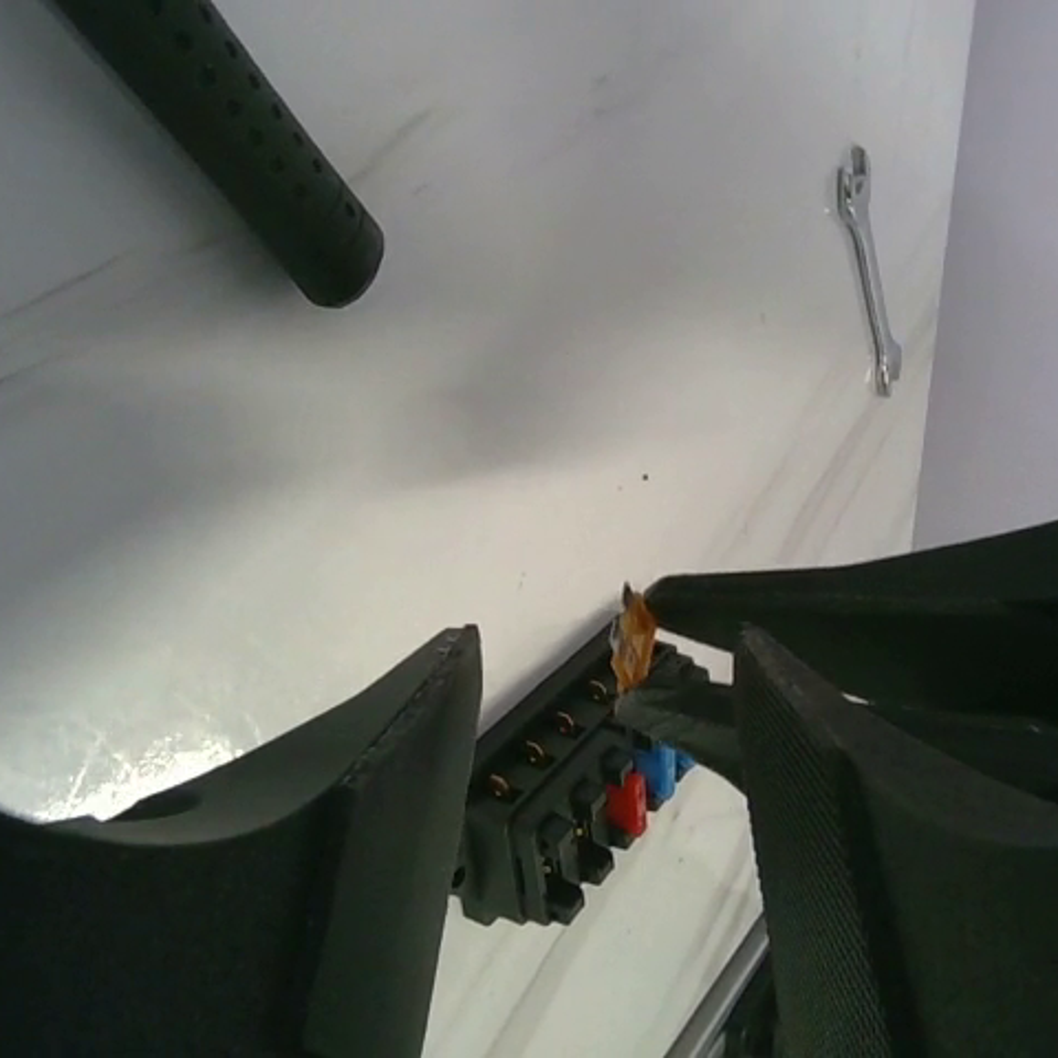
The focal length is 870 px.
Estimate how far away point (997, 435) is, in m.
0.676
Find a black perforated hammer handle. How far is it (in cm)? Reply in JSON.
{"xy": [173, 49], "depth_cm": 12.2}
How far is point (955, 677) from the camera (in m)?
0.175
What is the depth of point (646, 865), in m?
0.345
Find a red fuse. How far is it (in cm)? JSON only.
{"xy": [629, 816], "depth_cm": 24.4}
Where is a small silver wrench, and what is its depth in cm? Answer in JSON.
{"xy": [854, 181], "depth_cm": 41.8}
